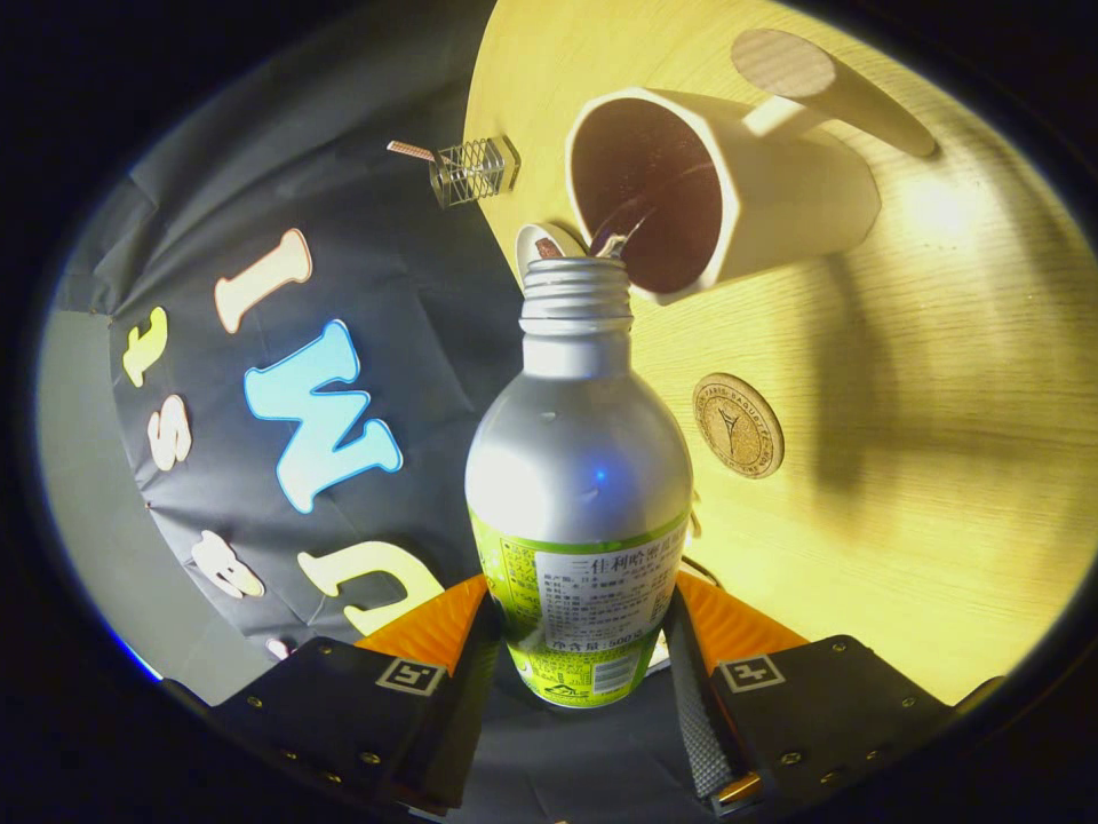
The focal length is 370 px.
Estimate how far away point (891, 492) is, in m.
0.177
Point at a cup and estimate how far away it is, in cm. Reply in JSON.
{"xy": [723, 189], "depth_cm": 7.0}
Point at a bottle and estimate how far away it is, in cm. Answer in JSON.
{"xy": [579, 480], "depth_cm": 7.9}
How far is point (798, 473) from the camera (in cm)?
25.1
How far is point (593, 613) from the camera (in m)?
0.092
